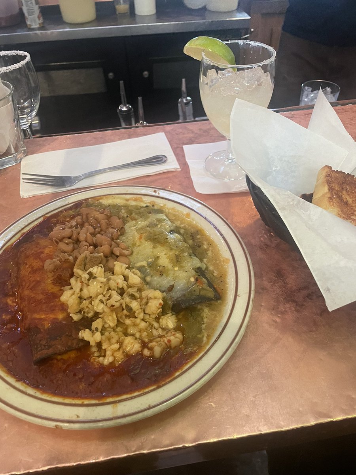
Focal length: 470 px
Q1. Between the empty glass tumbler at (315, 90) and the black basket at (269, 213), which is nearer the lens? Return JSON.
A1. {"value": "black basket"}

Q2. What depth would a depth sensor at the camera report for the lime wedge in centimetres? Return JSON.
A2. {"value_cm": 52.2}

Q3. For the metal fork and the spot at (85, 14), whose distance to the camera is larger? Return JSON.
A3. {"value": "spot at (85, 14)"}

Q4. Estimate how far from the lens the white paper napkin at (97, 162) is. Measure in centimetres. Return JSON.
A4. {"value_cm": 60.0}

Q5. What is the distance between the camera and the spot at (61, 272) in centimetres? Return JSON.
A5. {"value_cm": 43.3}

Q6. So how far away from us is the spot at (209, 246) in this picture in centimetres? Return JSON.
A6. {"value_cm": 46.2}

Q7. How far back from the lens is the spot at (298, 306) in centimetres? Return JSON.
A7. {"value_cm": 43.3}

